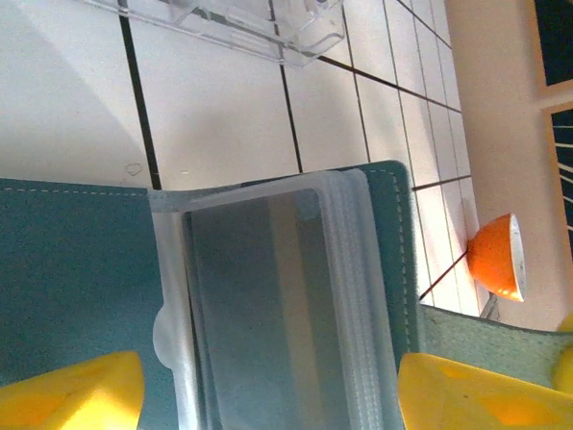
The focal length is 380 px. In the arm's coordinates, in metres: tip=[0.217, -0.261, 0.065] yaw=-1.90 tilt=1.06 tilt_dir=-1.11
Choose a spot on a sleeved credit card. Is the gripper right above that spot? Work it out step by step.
Sleeved credit card: pixel (274, 308)
Spot straight below the gripper: (155, 357)
Error right in the picture: about 0.016 m
Error up in the picture: about 0.016 m
Picture right, in the arm's axes = (cos(yaw), sin(yaw)) = (cos(-1.90), sin(-1.90)) = (-0.323, -0.946)
Picture up, in the arm's axes = (-sin(yaw), cos(yaw)) = (0.946, -0.323)
Move = error right * picture right + error up * picture up = 0.016 * (-0.323, -0.946) + 0.016 * (0.946, -0.323) = (0.010, -0.020) m
Goal = tip + move = (0.217, -0.261) + (0.010, -0.020) = (0.227, -0.281) m
Length of the move = sqrt(0.010^2 + (-0.020)^2) = 0.022 m
Lined up (within 0.02 m)? 0.022 >= 0.02, so no
